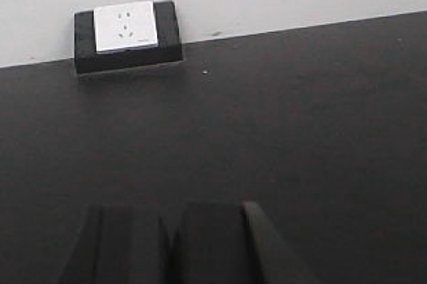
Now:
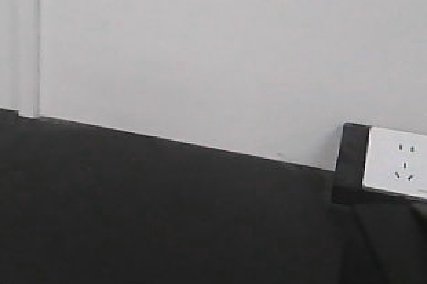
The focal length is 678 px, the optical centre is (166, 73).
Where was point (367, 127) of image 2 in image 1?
[91, 11]
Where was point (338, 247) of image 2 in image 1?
[83, 95]
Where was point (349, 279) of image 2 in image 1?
on the gripper
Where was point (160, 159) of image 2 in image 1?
out of view
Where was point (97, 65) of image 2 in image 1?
out of view
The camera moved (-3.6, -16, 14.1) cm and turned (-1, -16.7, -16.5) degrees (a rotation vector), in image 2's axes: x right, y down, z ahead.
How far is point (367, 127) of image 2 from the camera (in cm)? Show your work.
Match in image 1: (91, 11)
Lens distortion: small
With the camera's turn undone = (91, 11) rotated by (1, 16.7, 16.5) degrees = (311, 8)
Parallax in y = 8 - 127 = -119 px
Pixels from centre = 8 - 73 = -65 px
Depth = (focal length · move down - pixels from centre · move ahead) / parallax = (678 · (-16) - (-65) · 14.1) / (-119) = (-10848 - (-916.5)) / (-119) = -9931.5 / (-119) = 83.5 cm
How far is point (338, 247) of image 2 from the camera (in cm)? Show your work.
Match in image 1: (83, 95)
Lens distortion: small
With the camera's turn undone = (83, 95) rotated by (1, 16.7, 16.5) degrees = (278, 87)
Parallax in y = 87 - 247 = -160 px
Pixels from centre = 87 - 73 = 14 px
Depth = (focal length · move down - pixels from centre · move ahead) / parallax = (678 · (-16) - 14 · 14.1) / (-160) = (-10848 - 197.4) / (-160) = -11045.4 / (-160) = 69.0 cm
